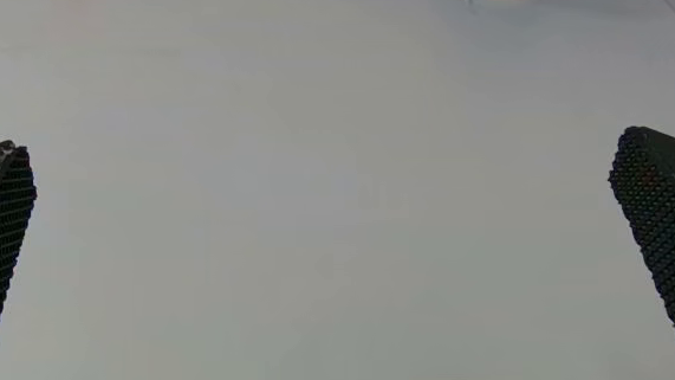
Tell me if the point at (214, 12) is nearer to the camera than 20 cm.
no
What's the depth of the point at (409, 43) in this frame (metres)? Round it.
I'd say 0.45 m.
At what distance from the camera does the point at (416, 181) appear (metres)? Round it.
0.35 m, roughly.
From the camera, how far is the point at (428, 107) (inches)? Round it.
That's 16 in.
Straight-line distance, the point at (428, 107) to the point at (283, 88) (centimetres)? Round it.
8 cm or so.
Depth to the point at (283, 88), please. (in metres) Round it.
Somewhere near 0.40 m.
